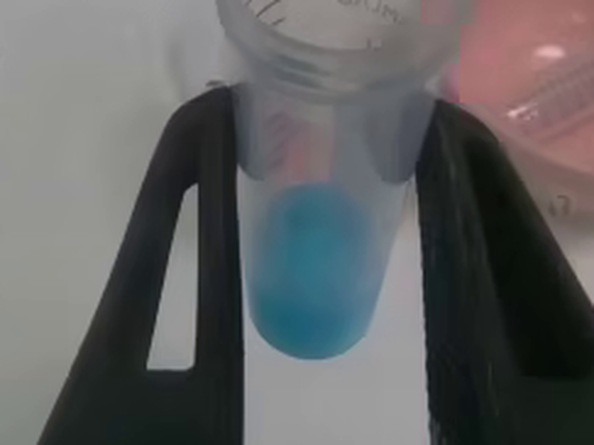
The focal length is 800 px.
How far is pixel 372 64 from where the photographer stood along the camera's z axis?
0.098 meters

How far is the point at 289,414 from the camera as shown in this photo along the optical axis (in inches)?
12.86

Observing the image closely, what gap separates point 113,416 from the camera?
0.078 metres

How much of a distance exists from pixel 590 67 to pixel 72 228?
0.255 metres

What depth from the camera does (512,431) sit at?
0.077 m

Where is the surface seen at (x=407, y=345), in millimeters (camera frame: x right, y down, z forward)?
(46, 51, 340)

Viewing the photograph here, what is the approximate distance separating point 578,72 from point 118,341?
0.342 metres

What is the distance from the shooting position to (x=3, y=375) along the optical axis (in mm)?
334

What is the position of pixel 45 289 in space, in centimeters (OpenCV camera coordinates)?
(-11.3, 3.0, 35.2)

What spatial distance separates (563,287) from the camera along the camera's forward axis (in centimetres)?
9.2

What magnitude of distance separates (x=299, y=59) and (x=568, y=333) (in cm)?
4.4

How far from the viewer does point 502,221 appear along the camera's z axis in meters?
0.102

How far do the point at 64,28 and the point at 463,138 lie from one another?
14.15 inches

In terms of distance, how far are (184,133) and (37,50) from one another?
1.092 feet

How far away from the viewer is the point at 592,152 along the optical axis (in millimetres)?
372

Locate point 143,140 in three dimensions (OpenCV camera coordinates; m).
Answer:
(-0.077, -0.041, 0.389)

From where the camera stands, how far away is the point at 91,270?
0.357 meters
